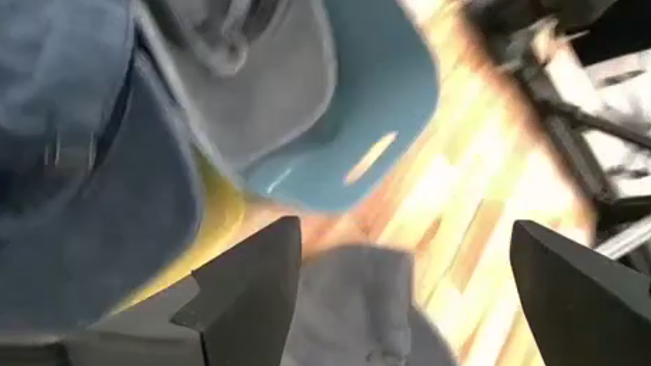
How far to go forward till I'm level with the blue cap at (x=46, y=147)?
1. 23 cm
2. 12 cm

2. 12 cm

Must the end effector translate rightward to align with the blue cap at (x=46, y=147)?
1. No
2. Yes

1. No

